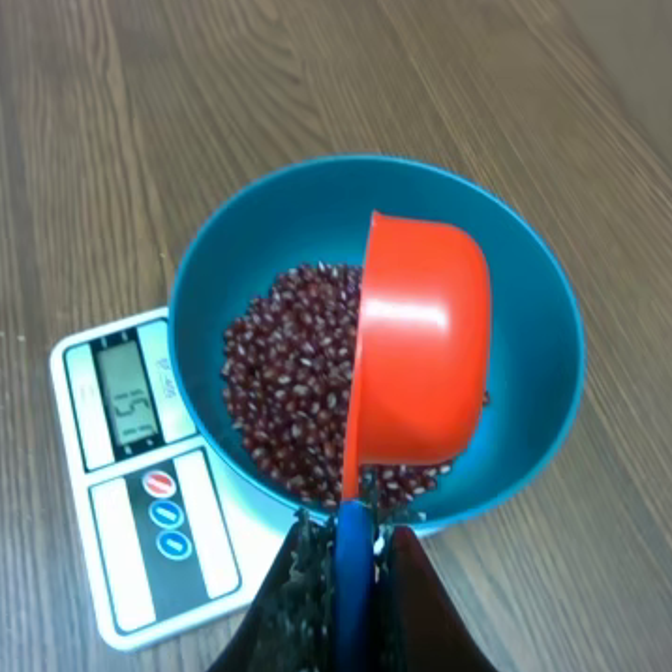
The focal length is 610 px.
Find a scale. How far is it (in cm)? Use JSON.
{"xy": [183, 530], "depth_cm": 27.3}
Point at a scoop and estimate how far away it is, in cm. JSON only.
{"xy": [421, 361], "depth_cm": 12.9}
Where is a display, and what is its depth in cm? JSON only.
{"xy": [121, 365], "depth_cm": 30.5}
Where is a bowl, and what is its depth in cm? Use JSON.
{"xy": [291, 222], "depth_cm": 29.2}
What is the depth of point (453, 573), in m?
0.301
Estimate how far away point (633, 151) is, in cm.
46.5
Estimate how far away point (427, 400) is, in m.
0.130
